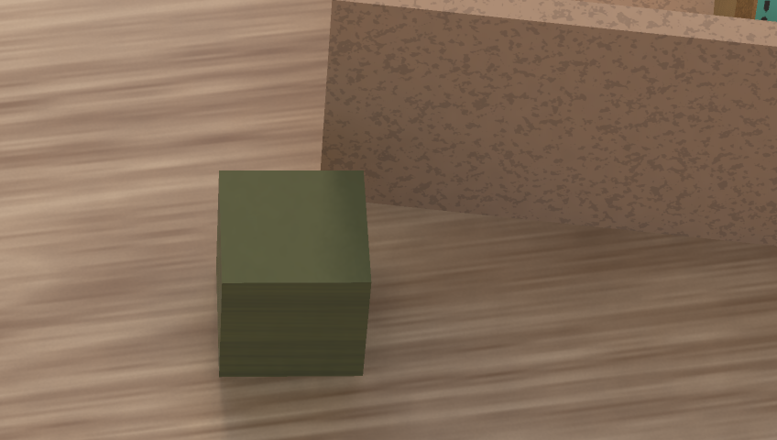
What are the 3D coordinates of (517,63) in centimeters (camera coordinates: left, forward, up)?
(-3.3, 75.2, 4.0)

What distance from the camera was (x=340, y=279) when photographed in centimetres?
73.0

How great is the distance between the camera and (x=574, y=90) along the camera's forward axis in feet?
2.485

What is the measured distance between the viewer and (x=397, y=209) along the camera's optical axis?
31.33 inches

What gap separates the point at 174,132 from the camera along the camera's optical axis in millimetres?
809

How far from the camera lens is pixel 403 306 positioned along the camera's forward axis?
2.539ft

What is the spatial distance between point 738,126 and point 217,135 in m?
0.145

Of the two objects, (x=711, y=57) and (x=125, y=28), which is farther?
(x=125, y=28)

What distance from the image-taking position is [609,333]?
77.2 centimetres

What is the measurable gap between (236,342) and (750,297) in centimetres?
14.0

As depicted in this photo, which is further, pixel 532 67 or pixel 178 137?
pixel 178 137

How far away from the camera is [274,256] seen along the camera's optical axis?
733 millimetres

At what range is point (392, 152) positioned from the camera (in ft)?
2.562

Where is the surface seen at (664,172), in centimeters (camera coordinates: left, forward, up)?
(-7.3, 77.8, 1.2)

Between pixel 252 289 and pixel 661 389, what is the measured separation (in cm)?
11.2

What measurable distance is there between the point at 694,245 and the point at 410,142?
0.083 meters
